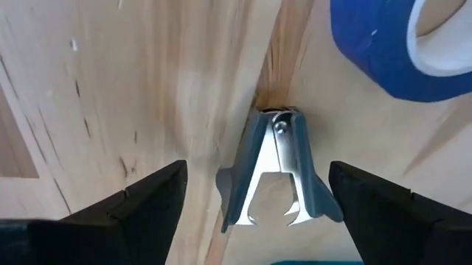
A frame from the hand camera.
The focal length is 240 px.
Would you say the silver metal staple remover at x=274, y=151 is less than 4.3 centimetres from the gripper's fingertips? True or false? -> True
